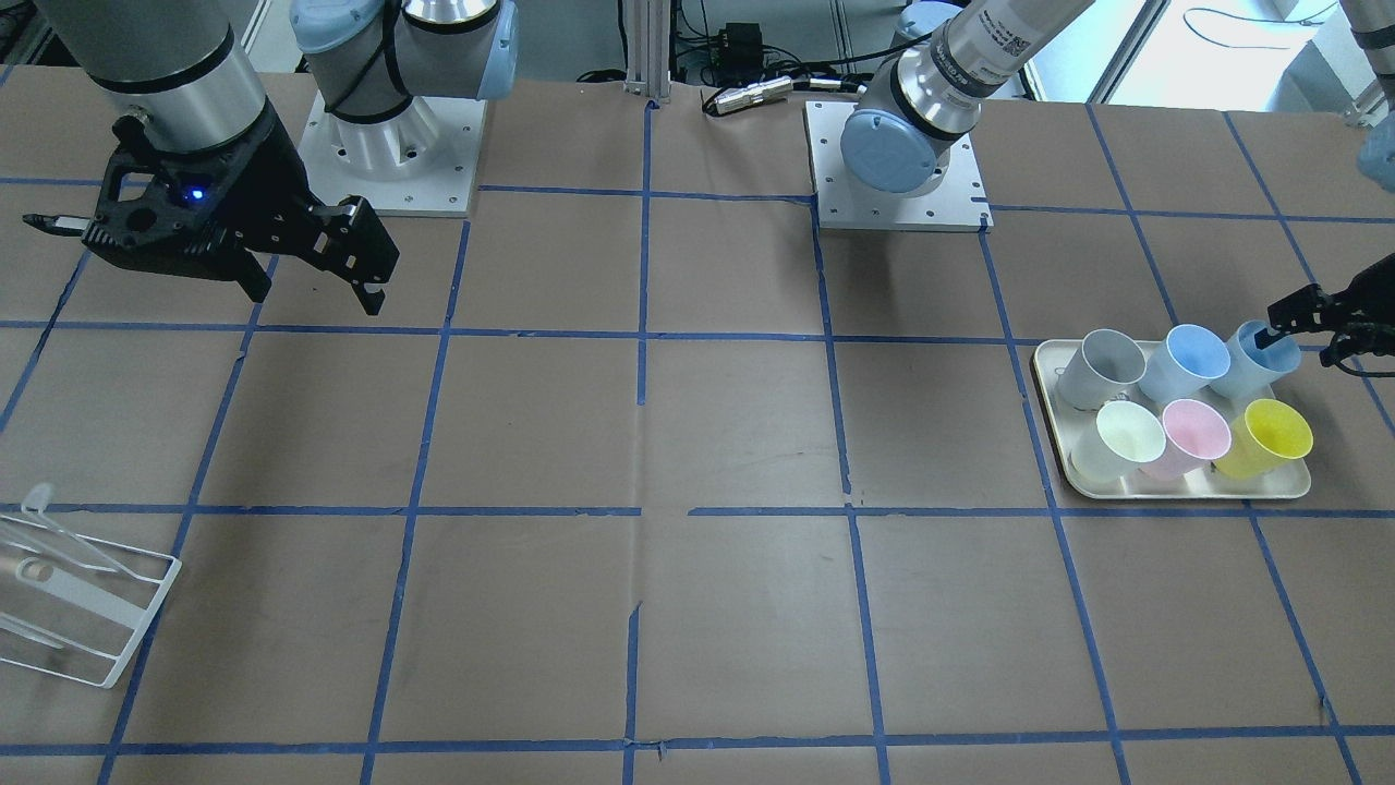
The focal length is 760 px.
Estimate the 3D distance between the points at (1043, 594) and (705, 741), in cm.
40.0
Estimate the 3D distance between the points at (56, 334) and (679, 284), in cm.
77.0
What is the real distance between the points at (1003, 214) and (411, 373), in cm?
84.4
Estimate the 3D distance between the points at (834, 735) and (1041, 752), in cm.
20.4
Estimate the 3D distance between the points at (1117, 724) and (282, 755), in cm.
81.4
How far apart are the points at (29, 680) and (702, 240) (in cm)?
87.4
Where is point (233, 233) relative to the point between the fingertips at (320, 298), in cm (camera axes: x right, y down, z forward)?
-1.6, -3.2, -8.5
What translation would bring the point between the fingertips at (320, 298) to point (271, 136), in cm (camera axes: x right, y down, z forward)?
3.9, -7.9, -13.7
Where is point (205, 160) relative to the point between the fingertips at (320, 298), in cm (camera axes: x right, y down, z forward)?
1.8, -5.5, -16.6
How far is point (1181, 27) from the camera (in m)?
2.644
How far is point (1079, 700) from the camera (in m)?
0.770
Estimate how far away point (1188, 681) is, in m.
0.787
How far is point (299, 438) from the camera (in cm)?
87.2
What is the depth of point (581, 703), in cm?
74.7
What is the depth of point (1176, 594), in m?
0.834
